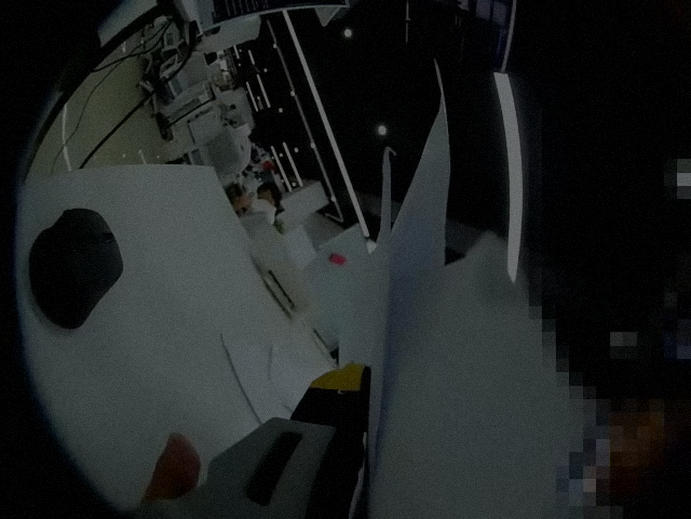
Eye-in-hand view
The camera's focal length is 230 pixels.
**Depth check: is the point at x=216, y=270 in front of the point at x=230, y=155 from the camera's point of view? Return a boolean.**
true

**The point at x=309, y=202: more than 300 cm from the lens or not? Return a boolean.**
true

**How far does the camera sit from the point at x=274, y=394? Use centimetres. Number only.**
29.4

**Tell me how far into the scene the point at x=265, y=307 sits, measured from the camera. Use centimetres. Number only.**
60.7

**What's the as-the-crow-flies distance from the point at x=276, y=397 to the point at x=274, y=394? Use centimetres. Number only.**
0.6

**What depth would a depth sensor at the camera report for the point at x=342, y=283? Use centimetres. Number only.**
159.1

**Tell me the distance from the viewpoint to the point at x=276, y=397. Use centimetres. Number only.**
29.2

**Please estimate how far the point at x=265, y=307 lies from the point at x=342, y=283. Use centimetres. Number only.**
99.3

